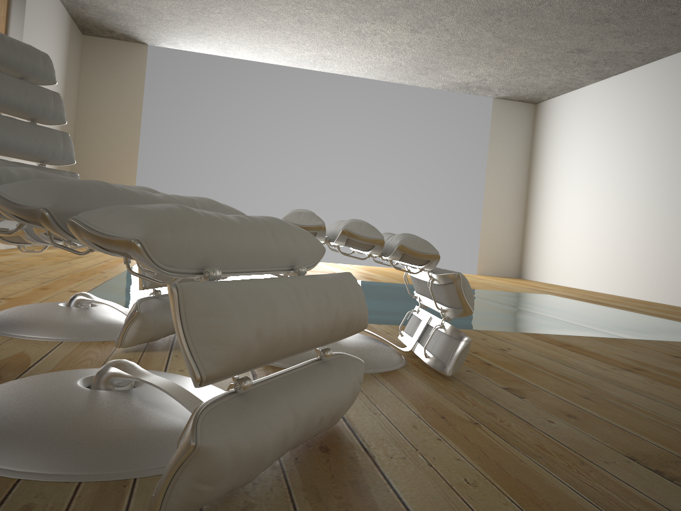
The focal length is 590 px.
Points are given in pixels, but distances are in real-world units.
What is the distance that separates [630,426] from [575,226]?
621 centimetres

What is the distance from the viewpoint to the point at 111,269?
13.0 ft

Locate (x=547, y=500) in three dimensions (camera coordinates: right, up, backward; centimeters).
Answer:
(32, -40, -90)

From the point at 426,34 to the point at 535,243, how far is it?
344 centimetres

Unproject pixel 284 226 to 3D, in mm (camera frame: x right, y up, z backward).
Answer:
(-103, 21, -1097)

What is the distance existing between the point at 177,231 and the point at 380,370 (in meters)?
1.01

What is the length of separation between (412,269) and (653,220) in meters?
4.88

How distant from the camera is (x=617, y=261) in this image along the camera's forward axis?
6.35 meters

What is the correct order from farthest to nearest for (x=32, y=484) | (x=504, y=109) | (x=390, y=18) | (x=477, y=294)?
1. (x=504, y=109)
2. (x=390, y=18)
3. (x=477, y=294)
4. (x=32, y=484)

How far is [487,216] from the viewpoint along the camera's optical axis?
8.15 metres

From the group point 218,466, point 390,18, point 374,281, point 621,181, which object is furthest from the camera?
point 621,181

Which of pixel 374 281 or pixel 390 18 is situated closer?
pixel 374 281

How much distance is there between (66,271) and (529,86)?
19.4ft

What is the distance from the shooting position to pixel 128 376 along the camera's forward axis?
104 cm

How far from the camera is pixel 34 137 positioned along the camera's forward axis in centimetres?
202

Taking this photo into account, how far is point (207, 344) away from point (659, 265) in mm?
6037

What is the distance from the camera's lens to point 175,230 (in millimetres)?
785

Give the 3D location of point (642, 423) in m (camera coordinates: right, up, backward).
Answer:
(0.71, -0.43, -1.38)

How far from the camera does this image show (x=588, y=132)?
7047 mm

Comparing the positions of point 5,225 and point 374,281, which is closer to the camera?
point 5,225

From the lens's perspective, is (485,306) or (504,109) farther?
(504,109)

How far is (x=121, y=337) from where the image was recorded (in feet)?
5.21

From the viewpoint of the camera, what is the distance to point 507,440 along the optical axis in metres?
1.17
